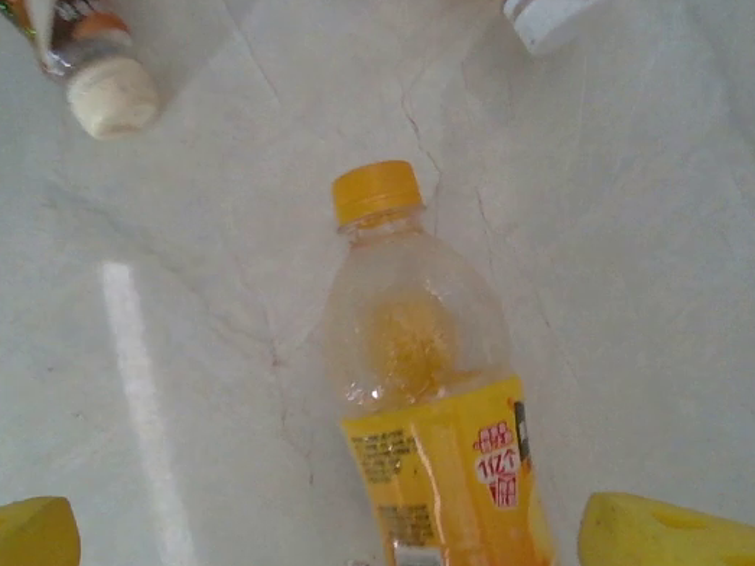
Input: If the round cap at <111, 94> were stacked directly on top of the white bottle cap at <547, 7>, which way would the round cap at <111, 94> have to shift sideways in the image: right or left?
Output: right
Input: When swapping the round cap at <111, 94> and the white bottle cap at <547, 7>, which object travels toward the right of the frame: the white bottle cap at <547, 7> or the round cap at <111, 94>?
Output: the round cap
